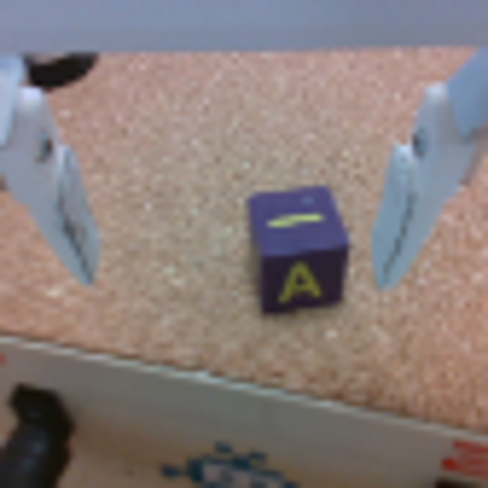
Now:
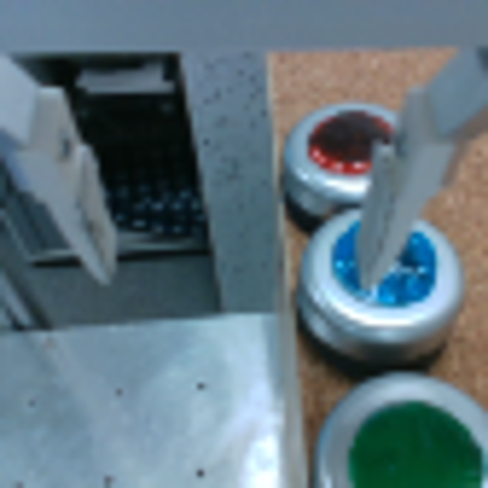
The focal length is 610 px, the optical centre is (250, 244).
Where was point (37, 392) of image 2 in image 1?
out of view
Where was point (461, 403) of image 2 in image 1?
out of view
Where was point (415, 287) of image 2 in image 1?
out of view
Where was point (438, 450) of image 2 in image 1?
out of view
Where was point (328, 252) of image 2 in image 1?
out of view
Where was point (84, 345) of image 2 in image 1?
out of view
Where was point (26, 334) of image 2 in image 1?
out of view
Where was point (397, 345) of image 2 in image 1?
out of view
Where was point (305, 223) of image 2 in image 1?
out of view
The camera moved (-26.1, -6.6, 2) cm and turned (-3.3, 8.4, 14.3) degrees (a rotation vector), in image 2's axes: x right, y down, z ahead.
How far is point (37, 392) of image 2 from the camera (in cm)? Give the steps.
Match in image 1: out of view, so can't triangulate
Depth by eye ≈ 75.0 cm
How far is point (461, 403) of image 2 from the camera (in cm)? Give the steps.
Match in image 1: out of view, so can't triangulate
Depth by eye ≈ 22.1 cm
